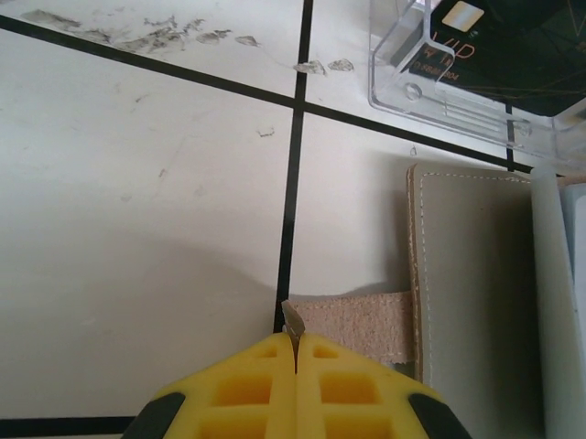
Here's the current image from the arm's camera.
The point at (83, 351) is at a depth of 0.089m.
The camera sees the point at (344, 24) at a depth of 0.138m.
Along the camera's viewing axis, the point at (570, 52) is 0.133m out.
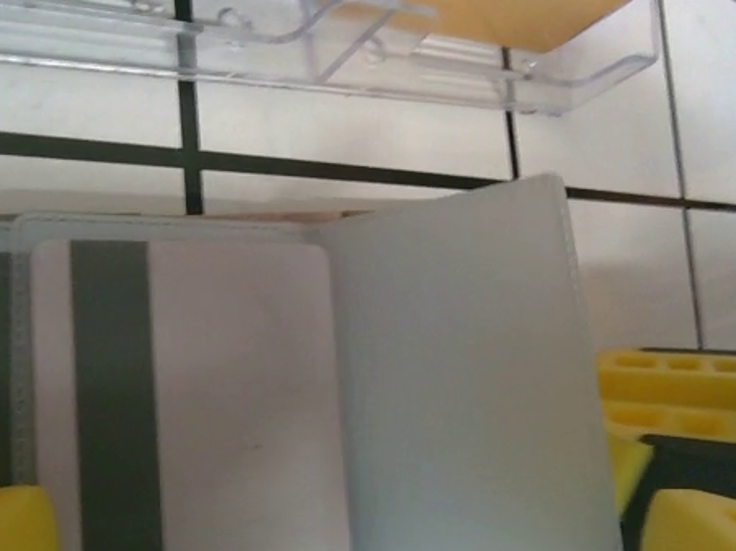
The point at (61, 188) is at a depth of 0.110m.
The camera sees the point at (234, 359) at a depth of 0.107m.
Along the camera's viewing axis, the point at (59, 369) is 0.092m out.
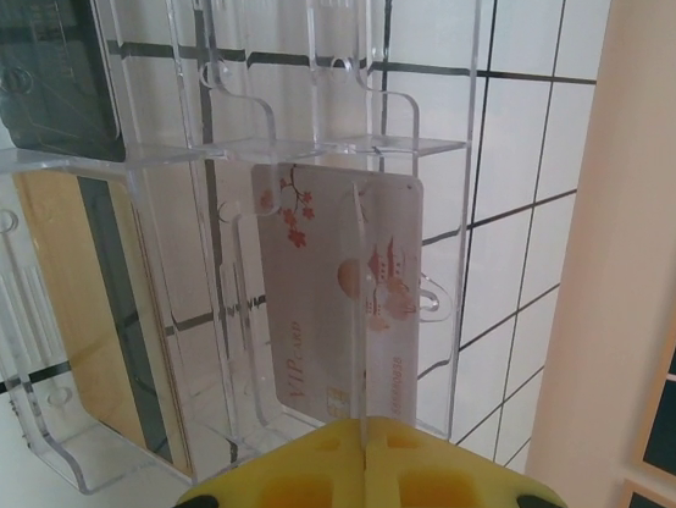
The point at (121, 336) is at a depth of 0.132m.
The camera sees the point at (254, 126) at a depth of 0.192m.
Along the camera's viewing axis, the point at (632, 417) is 0.498m out.
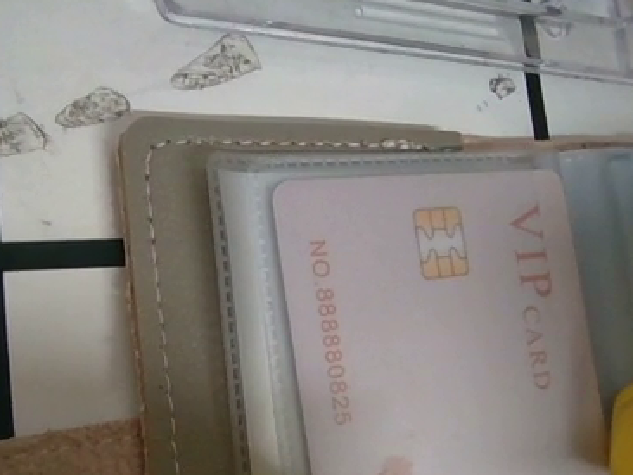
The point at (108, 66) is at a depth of 0.101m.
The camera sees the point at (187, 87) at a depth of 0.105m.
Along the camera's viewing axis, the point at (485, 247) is 0.111m out.
